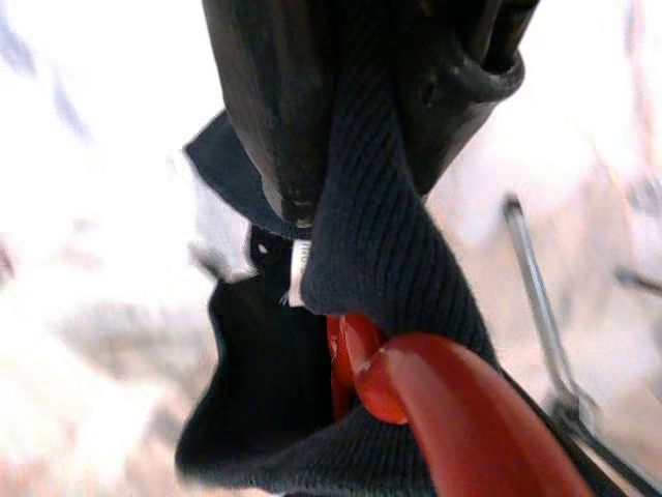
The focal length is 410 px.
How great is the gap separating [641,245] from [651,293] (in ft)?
0.366

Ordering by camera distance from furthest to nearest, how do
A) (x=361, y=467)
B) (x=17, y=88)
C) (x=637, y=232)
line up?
1. (x=637, y=232)
2. (x=17, y=88)
3. (x=361, y=467)

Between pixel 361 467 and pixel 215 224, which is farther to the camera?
pixel 215 224

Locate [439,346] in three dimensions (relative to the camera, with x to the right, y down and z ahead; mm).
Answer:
(16, 13, 61)

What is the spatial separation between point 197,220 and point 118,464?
23.05 inches

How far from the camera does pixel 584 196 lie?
769 mm

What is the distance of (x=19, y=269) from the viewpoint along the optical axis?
28.74 inches

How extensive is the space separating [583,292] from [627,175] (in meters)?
0.241

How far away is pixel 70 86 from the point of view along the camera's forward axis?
625mm

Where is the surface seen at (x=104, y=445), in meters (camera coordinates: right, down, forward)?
(-0.476, 0.399, 0.864)

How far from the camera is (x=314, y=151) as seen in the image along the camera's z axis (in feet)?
0.210

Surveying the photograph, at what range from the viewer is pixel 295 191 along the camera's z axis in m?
0.072

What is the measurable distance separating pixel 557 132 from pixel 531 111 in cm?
6.5

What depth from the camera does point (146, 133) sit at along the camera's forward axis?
656 mm

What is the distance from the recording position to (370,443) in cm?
7.0

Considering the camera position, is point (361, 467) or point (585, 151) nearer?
point (361, 467)

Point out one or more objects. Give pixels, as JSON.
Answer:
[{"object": "red hanger", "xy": [455, 425]}]

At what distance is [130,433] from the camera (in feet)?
2.819
